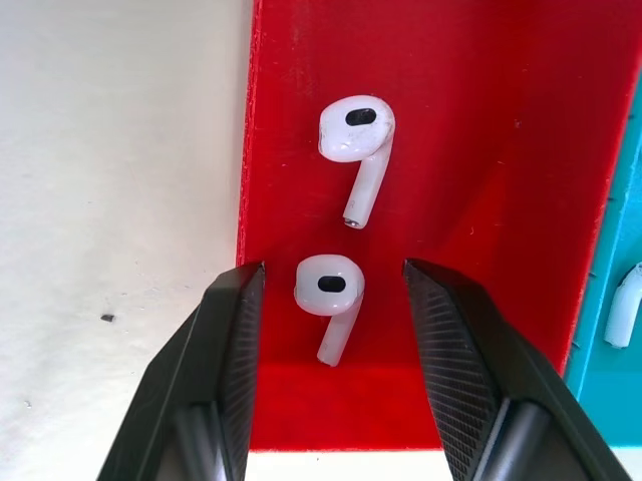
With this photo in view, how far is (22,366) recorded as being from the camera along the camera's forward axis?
119mm

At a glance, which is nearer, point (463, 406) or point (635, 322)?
point (463, 406)

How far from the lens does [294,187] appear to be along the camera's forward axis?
0.113 metres

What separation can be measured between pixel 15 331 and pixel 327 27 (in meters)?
0.127

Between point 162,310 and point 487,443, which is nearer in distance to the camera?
point 487,443

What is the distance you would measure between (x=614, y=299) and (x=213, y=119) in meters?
0.151

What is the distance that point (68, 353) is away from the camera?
0.121 meters

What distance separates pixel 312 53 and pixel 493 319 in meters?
0.082

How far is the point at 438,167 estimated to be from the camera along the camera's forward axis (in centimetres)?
11.8

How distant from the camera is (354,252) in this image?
4.61 inches

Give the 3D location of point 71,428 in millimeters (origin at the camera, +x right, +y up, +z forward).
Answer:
(-78, -60, 125)

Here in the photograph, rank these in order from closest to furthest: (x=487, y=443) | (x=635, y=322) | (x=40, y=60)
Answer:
(x=487, y=443) < (x=40, y=60) < (x=635, y=322)

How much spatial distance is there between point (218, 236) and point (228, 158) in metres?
0.023

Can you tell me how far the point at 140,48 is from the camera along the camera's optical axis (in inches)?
4.18

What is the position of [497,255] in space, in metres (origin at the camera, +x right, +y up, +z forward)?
(0.058, -0.005, 0.125)

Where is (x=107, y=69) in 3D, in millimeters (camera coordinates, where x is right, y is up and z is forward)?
(-57, 47, 106)

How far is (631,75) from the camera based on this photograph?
0.091 m

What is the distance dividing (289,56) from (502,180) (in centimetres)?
7.4

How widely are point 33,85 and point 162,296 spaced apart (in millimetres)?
67

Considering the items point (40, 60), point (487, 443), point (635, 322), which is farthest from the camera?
point (635, 322)

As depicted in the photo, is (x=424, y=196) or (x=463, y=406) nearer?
(x=463, y=406)

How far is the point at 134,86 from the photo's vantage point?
108 millimetres

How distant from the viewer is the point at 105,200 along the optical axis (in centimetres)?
11.4
